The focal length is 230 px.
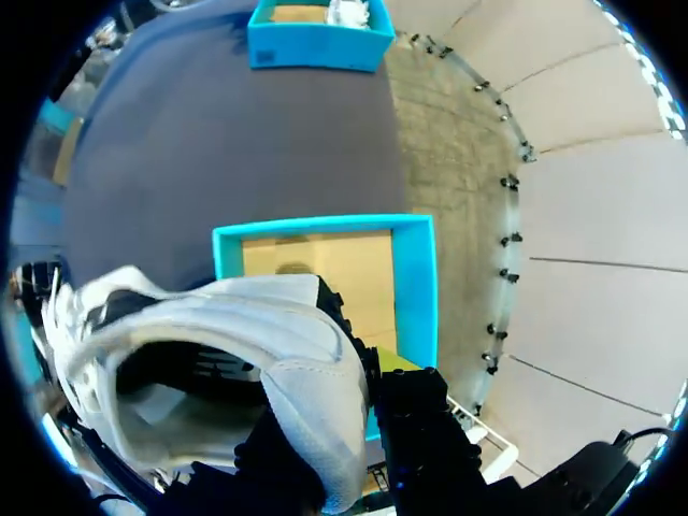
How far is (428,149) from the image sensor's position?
4.438ft

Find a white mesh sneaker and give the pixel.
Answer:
(248, 324)

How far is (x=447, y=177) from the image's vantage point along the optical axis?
4.618ft

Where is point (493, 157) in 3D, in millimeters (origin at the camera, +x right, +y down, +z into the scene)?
(1180, -936, 1563)

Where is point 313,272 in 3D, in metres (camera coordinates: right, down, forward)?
(-0.083, 0.014, 0.406)

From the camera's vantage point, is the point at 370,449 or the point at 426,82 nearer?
the point at 370,449

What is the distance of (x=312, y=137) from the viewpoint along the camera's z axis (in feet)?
1.29

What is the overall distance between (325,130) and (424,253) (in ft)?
1.02

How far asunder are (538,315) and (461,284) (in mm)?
722

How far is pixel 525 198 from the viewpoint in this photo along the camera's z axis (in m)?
1.54

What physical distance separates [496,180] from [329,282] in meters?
1.84

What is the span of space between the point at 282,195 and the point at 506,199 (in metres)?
1.94

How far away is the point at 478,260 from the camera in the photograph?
5.039 feet

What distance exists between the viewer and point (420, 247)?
34.7 cm

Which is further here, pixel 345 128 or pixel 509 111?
pixel 509 111

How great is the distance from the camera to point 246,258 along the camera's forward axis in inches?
14.44

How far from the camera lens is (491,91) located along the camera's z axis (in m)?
1.59

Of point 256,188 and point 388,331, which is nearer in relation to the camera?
point 256,188
